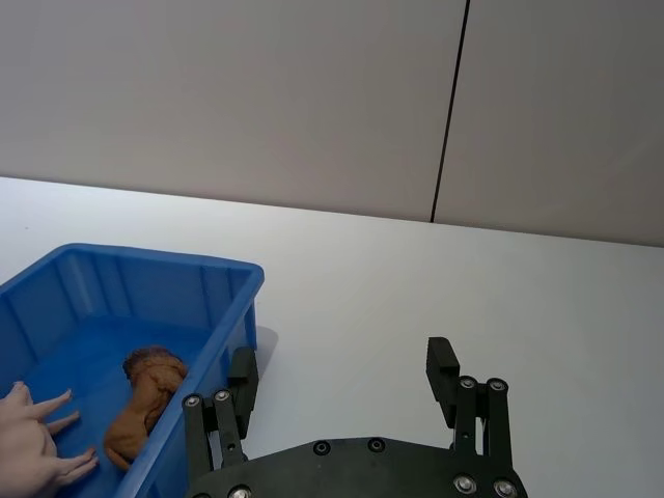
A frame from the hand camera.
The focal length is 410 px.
bin pixel: (135, 280)
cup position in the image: Not in view
distance between the point at (127, 157) and the point at (245, 478) (millimeters): 605
